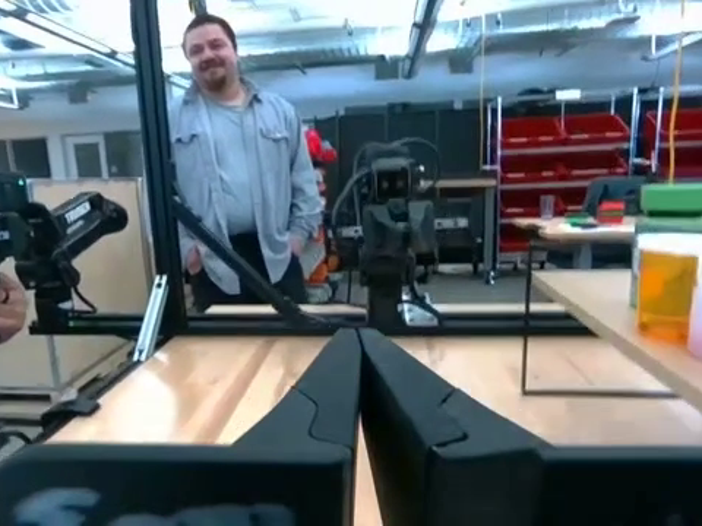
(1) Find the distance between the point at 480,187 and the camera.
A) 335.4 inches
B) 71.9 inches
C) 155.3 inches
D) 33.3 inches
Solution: C)
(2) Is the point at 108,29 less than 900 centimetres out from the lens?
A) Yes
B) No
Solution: A)
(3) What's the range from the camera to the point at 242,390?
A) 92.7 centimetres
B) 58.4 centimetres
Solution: B)
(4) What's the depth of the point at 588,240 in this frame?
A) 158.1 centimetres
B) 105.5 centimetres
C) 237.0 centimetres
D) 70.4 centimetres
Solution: C)
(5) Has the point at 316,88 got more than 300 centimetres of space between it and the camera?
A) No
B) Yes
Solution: B)
